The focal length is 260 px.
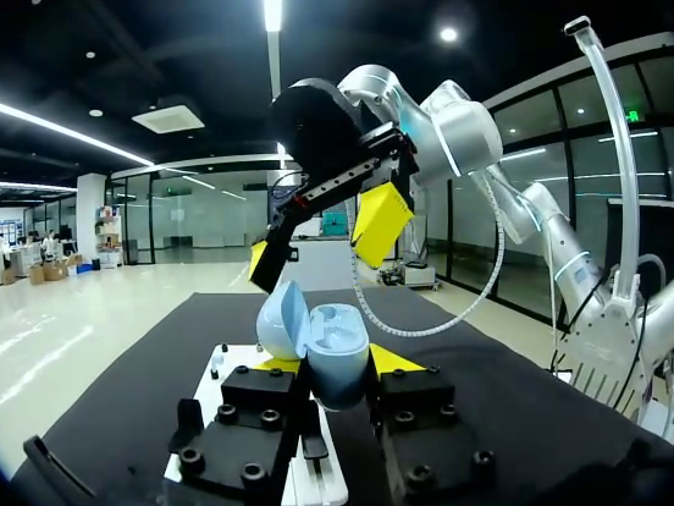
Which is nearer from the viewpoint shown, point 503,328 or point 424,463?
point 424,463

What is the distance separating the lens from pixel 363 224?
124mm

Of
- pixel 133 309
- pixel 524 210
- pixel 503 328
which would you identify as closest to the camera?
pixel 524 210

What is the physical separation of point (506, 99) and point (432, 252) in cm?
255.2

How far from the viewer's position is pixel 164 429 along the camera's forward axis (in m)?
0.187

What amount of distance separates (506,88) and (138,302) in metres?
5.219

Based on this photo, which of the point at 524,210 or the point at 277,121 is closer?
the point at 277,121

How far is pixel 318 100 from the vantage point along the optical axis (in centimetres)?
17.1

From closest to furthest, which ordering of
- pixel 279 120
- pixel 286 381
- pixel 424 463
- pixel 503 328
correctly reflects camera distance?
pixel 424 463 < pixel 286 381 < pixel 279 120 < pixel 503 328

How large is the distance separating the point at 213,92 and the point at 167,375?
357.0 cm

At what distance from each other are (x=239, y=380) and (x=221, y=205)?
18.208 ft

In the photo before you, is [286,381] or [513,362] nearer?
[286,381]

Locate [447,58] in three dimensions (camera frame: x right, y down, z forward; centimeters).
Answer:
(117.5, -211.1, 199.7)

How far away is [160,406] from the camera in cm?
22.4

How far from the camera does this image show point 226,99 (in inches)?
113.04

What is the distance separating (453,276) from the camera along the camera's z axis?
3433 millimetres

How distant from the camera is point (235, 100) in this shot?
295.3 centimetres

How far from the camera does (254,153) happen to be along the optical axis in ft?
16.051

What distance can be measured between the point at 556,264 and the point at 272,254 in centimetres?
64.4

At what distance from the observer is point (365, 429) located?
0.225 meters

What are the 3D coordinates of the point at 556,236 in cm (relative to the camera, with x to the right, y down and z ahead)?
(54.1, -3.9, 46.5)

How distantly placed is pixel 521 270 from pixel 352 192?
9.607 feet

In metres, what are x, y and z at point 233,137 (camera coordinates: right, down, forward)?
(-1.924, -2.121, 4.149)
